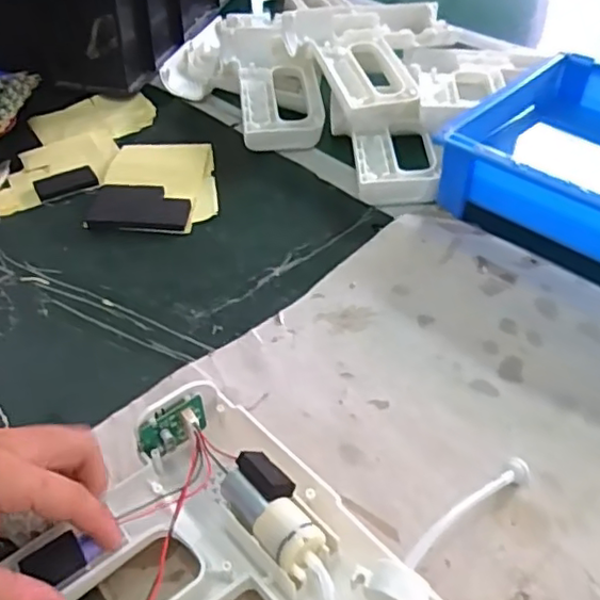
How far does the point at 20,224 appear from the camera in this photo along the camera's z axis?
0.583 meters

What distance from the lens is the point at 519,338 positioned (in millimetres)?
488

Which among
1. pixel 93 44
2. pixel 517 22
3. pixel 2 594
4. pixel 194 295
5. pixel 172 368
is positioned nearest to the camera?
pixel 2 594

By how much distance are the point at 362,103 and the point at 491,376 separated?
1.003 ft

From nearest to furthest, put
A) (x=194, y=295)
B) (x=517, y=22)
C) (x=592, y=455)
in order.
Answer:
(x=592, y=455) < (x=194, y=295) < (x=517, y=22)

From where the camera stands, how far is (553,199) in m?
0.521

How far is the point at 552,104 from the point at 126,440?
526 millimetres

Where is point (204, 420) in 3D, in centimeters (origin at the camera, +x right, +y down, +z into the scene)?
(-5.9, 7.3, 39.1)

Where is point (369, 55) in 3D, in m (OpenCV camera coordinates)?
(0.078, -0.280, 0.734)

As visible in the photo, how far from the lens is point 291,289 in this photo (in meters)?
0.525

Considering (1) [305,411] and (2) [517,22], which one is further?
(2) [517,22]

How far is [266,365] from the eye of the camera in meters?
0.466

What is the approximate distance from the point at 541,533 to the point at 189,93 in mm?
610

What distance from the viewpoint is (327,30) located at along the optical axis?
74.7 centimetres

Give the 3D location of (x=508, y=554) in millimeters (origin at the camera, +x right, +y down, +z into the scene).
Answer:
(111, 137, 372)

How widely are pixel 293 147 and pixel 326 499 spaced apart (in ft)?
1.327

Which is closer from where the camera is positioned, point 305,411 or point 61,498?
point 61,498

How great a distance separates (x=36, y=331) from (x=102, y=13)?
1.326 ft

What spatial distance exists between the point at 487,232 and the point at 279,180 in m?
0.202

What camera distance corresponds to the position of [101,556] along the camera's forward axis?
0.334m

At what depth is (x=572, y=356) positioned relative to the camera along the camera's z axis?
47.4cm

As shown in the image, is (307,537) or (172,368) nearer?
(307,537)

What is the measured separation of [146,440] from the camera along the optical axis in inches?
14.63
